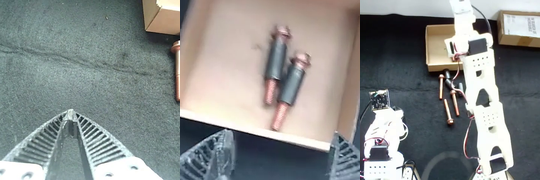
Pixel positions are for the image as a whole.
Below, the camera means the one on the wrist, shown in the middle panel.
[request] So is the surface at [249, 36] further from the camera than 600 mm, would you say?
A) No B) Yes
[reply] A)
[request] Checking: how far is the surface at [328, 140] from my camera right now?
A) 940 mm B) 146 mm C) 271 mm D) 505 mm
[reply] C)
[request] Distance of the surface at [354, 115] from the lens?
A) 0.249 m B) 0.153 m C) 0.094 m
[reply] A)
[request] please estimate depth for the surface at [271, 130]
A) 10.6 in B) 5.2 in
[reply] A)
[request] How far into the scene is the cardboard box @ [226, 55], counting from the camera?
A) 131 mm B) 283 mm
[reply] B)
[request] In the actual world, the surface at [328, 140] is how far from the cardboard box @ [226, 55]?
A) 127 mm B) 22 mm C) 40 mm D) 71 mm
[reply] A)
